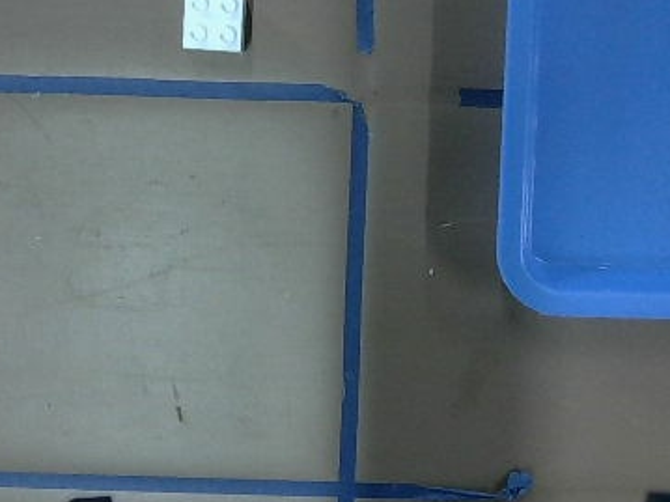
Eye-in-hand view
Q: Measure the spot at (x=295, y=40) to the spot at (x=400, y=56), straight line.
a) 3 cm b) 6 cm c) 1 cm
A: b)
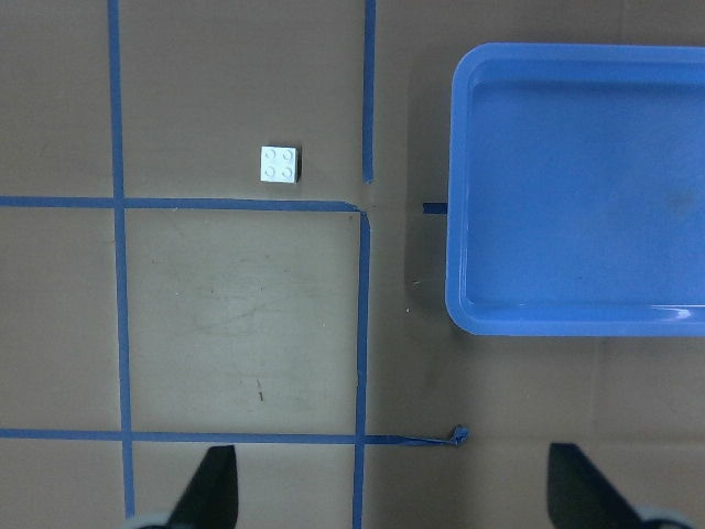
Q: Measure the spot at (x=45, y=312) to the spot at (x=28, y=389), straight line.
a) 8 cm b) 1 cm c) 5 cm d) 3 cm
A: a)
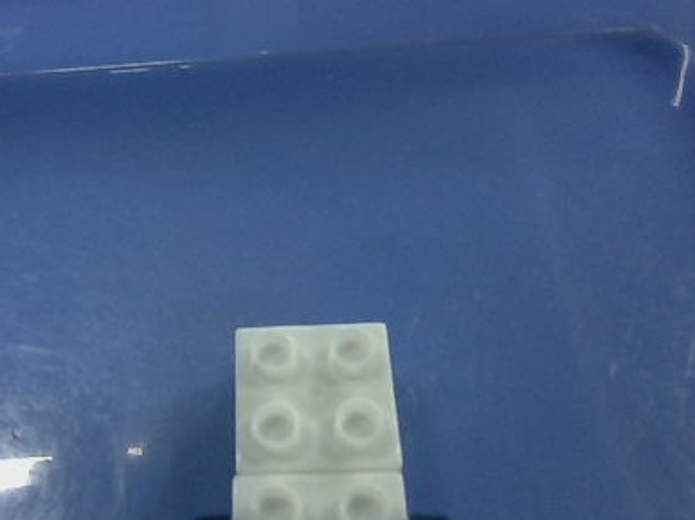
Q: Measure the spot at (x=314, y=4) to the spot at (x=152, y=92), straight line.
a) 2 cm b) 1 cm c) 5 cm d) 12 cm
A: c)
